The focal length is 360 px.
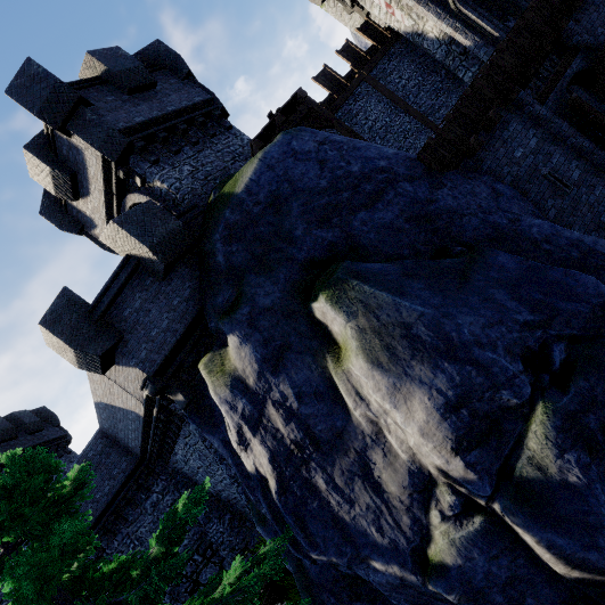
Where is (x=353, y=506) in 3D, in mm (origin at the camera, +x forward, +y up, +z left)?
(6847, -3838, -986)

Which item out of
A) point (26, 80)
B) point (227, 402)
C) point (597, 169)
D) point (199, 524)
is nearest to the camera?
point (227, 402)

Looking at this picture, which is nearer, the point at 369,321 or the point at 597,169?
the point at 369,321

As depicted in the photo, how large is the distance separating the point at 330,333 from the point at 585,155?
9.10 m

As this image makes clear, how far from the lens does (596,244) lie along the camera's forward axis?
296 inches

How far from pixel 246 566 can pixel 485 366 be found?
5771 mm

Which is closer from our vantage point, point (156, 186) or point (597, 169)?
point (597, 169)

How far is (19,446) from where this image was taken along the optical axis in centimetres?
2307

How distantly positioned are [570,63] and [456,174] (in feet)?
18.2

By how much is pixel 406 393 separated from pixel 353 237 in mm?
4034

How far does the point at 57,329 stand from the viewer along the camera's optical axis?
10.3 meters

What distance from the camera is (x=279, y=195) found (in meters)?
9.92

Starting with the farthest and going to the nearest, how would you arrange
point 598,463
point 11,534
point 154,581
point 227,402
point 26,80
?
point 26,80 > point 227,402 > point 11,534 > point 154,581 > point 598,463

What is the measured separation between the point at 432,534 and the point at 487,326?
365 centimetres

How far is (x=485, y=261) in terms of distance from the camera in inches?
279

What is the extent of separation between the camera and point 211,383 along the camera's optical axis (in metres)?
9.05

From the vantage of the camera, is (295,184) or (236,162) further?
(236,162)

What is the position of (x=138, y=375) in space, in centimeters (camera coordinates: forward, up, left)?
(1115, -215, 480)

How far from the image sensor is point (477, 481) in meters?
5.48

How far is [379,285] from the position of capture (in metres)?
6.77

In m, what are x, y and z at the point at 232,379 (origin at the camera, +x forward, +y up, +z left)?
(8.61, -1.79, 1.58)

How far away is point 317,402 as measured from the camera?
7443 millimetres

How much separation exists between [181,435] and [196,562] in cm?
961
